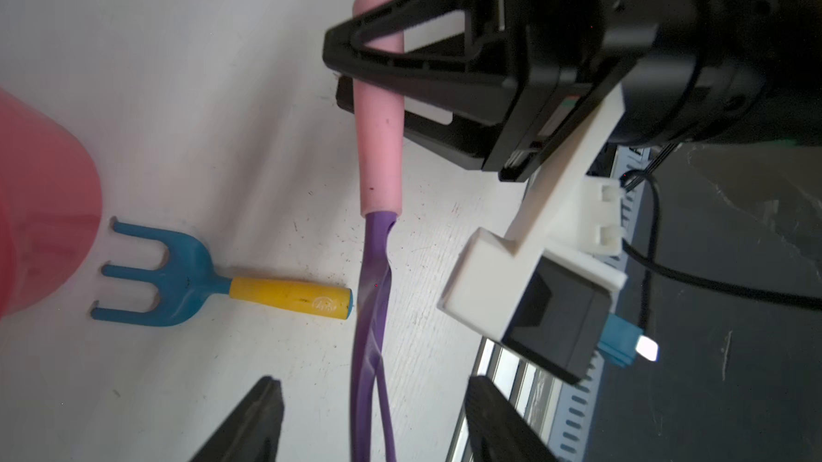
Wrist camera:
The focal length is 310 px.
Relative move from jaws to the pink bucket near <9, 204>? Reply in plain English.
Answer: Reaching the pink bucket near <9, 204> means the fingers travel 174 mm left, 24 mm up and 71 mm forward.
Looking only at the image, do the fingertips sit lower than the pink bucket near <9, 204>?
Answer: Yes.
